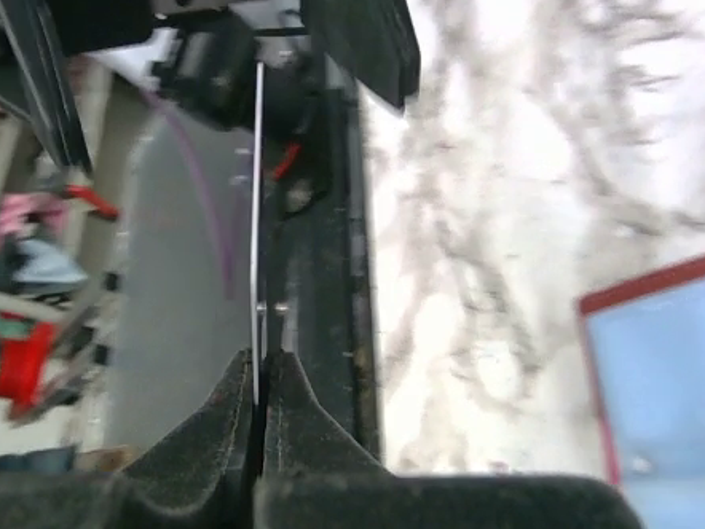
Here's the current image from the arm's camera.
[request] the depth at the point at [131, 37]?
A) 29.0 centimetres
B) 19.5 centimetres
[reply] B
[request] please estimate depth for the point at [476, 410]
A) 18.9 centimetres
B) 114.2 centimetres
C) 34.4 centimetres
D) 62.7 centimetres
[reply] C
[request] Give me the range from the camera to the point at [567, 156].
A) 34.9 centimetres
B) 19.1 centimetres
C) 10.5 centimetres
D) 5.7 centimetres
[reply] A
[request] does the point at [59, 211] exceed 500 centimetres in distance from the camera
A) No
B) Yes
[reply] A
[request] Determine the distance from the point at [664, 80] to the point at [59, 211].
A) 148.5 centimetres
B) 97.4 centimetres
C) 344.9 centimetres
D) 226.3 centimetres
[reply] D
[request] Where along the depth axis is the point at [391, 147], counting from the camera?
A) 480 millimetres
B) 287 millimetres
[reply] A
